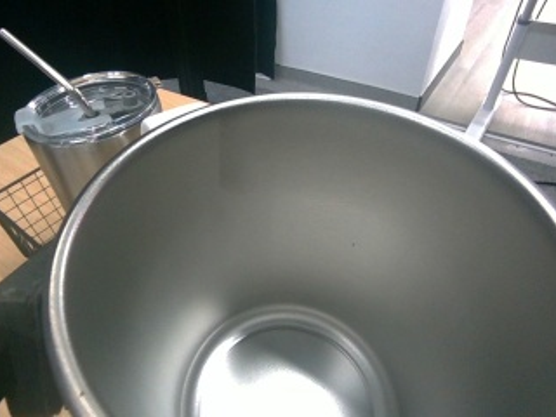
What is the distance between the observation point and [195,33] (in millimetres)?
1510

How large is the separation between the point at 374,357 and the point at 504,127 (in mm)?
1883

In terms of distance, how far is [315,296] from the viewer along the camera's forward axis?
0.124 m

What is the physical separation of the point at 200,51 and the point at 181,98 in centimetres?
109.7

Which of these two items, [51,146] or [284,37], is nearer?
[51,146]

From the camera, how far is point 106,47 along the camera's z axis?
3.893 ft

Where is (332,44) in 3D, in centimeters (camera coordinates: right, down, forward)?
(25.4, -77.0, 178.0)

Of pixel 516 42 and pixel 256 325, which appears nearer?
pixel 256 325

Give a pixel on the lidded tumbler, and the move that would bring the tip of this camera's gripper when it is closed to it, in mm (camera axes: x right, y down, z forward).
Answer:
[87, 119], offset (-120, -61, 112)

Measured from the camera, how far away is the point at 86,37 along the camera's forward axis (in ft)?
3.636

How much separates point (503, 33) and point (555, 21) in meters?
1.070

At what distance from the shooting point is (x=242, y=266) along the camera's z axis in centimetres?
11.7

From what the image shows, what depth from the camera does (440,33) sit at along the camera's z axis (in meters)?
1.593

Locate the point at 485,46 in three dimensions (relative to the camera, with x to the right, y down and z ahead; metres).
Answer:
(1.225, -0.962, 2.280)

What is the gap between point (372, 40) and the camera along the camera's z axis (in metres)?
1.677

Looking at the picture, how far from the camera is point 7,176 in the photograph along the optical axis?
454 mm

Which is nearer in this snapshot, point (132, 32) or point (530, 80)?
point (132, 32)

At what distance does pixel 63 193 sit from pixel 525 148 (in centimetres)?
177.8
